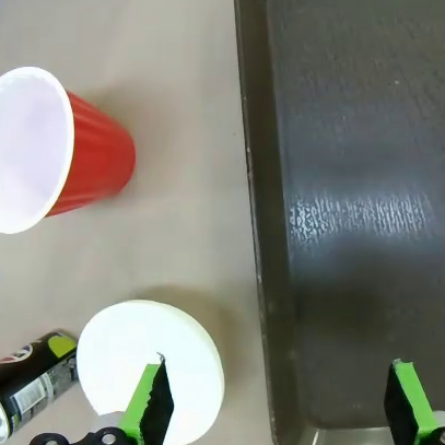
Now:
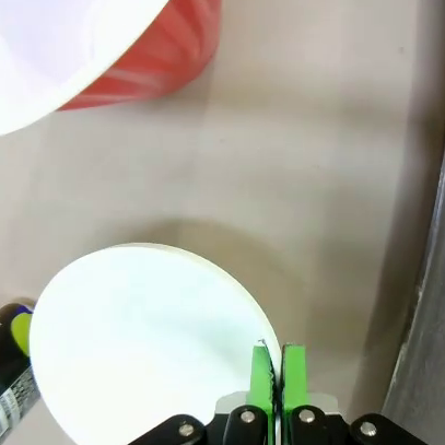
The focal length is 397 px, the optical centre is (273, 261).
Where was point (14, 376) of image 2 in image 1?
[49, 367]
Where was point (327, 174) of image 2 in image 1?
[207, 222]
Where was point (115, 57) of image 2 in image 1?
[58, 197]
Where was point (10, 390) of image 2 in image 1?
[46, 374]
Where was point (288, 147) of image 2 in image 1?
[182, 211]
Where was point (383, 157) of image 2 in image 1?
[236, 204]
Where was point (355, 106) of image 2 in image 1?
[214, 178]
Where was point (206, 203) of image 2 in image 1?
[146, 252]
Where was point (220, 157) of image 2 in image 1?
[149, 225]
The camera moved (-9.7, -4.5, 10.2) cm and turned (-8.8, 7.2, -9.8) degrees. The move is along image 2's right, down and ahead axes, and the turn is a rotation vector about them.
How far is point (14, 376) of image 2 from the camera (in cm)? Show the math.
Same point in image 1: (49, 367)
Lens distortion: too large to triangulate
Estimated depth: about 15.2 cm
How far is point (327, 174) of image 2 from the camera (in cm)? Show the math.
Same point in image 1: (207, 222)
Lens distortion: small
Without the rotation = (207, 222) rotated by (8.8, -7.2, 9.8) degrees = (165, 141)
Shift in x = 165 - 327 = -162 px
Pixels from centre = 165 - 273 = -108 px
Depth = (focal length * move right - pixels from centre * move ahead) / shift = (397 * (-9.7) - (-108) * 10.2) / (-162) = (-3850.9 - (-1101.6)) / (-162) = -2749.3 / (-162) = 17.0 cm
